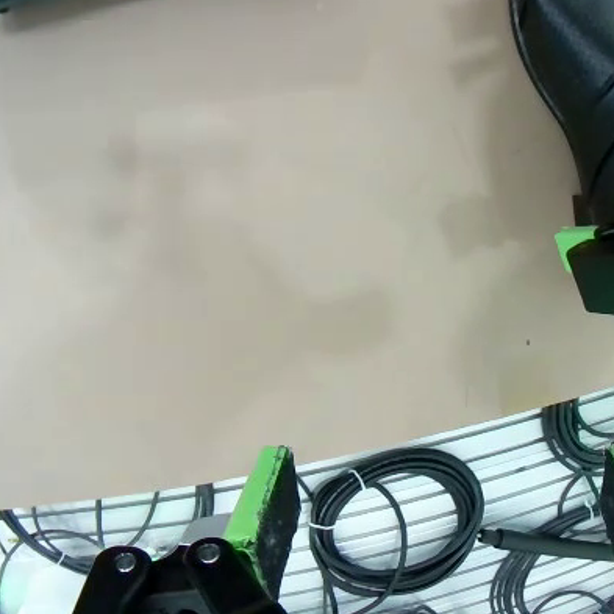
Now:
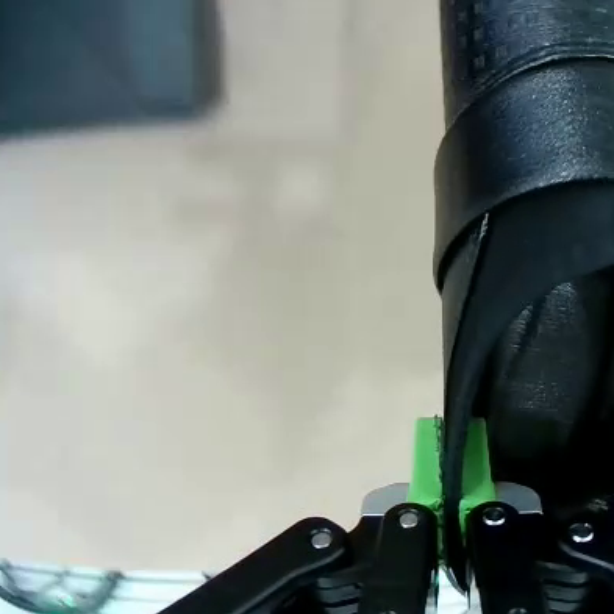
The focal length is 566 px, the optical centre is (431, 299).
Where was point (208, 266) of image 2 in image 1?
[365, 104]
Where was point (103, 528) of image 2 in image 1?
[243, 426]
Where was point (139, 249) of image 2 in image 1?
[289, 93]
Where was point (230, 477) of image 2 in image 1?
[391, 332]
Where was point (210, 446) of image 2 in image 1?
[370, 299]
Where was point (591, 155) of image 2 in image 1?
moved
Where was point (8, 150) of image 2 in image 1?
[124, 9]
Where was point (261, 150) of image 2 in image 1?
out of view
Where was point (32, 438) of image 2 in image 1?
[154, 331]
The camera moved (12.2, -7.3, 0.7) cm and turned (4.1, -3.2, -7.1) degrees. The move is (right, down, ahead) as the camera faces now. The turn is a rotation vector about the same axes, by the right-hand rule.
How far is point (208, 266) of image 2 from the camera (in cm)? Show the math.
Match in image 1: (365, 104)
Lens distortion: too large to triangulate
Depth by eye: about 31.1 cm
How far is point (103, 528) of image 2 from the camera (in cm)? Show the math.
Match in image 1: (243, 426)
Lens distortion: too large to triangulate
Depth by eye: about 33.0 cm
